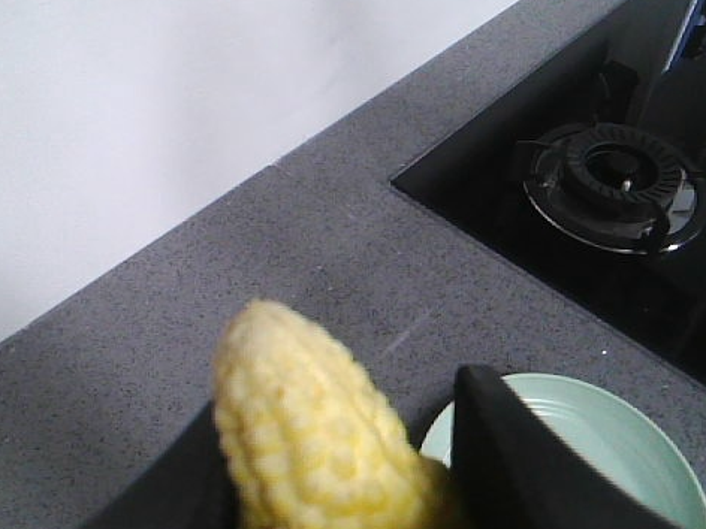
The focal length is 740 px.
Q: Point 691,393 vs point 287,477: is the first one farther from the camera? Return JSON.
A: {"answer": true}
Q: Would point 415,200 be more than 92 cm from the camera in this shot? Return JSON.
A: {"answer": false}
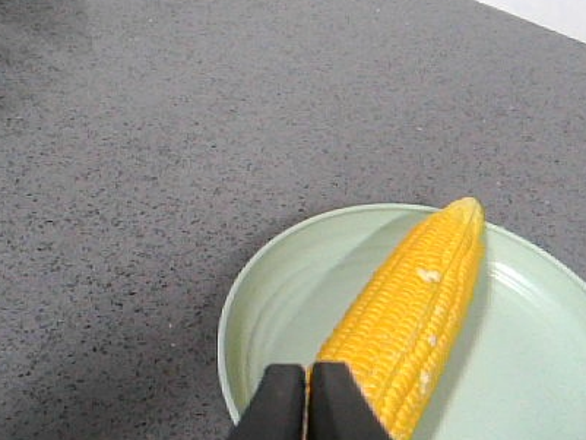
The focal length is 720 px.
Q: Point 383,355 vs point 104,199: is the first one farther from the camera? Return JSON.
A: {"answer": false}
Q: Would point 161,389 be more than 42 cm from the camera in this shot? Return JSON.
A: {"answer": false}
